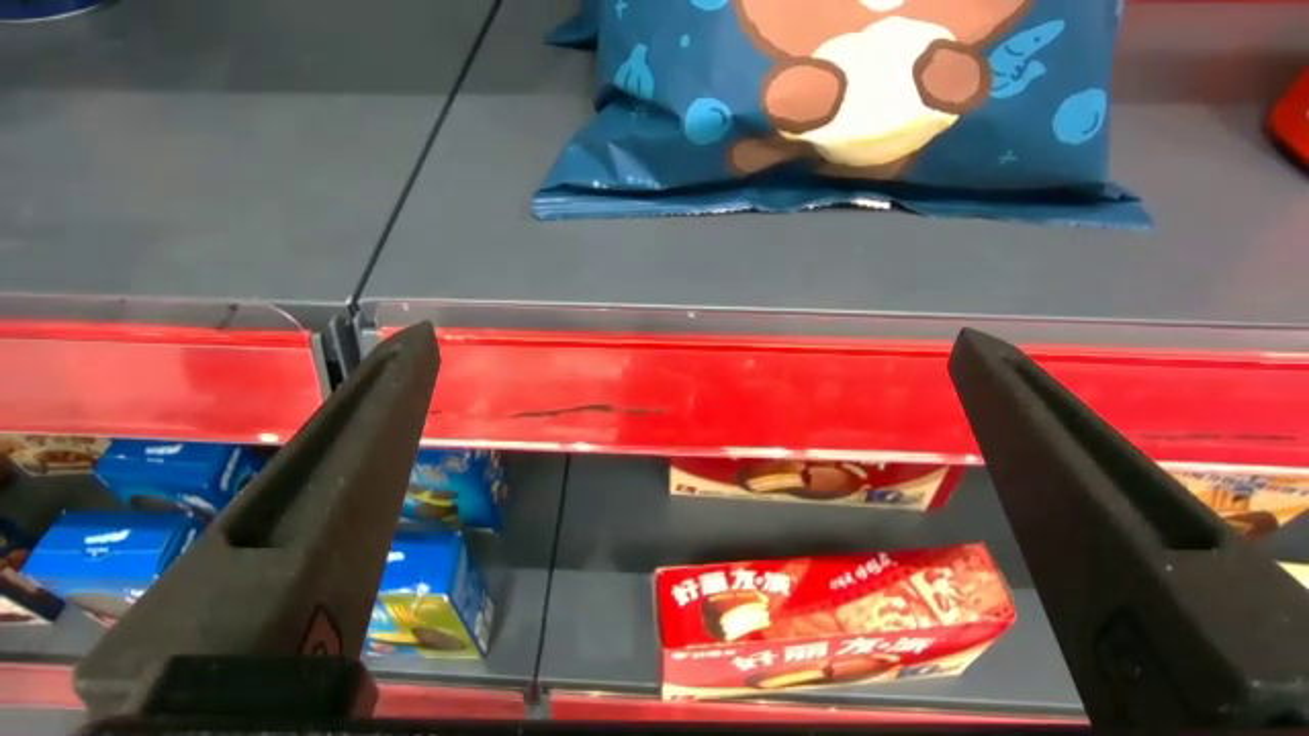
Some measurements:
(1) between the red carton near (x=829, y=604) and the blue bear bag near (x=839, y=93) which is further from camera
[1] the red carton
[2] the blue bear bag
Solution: 1
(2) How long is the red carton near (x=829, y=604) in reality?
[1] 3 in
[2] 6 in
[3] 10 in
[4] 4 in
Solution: 3
